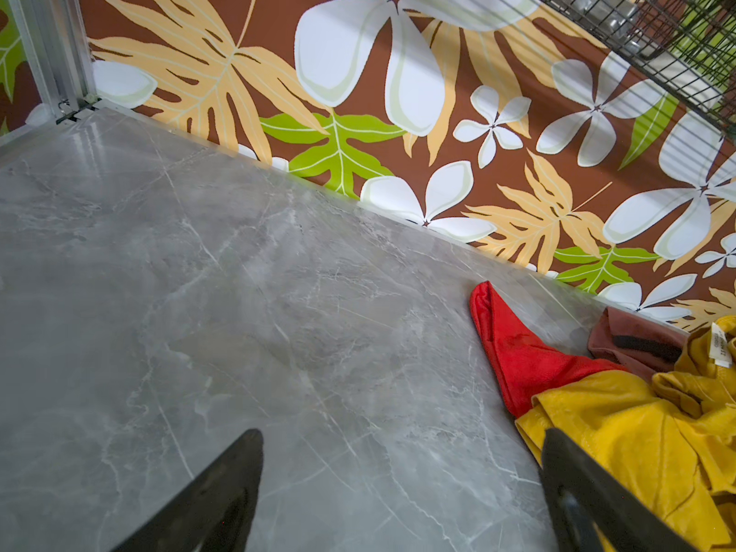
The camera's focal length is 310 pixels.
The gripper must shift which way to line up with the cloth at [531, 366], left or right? right
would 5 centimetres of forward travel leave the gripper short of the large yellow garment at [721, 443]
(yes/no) yes
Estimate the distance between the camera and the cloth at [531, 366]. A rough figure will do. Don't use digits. thirty-four centimetres
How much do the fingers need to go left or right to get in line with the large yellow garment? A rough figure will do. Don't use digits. right: twenty-seven centimetres
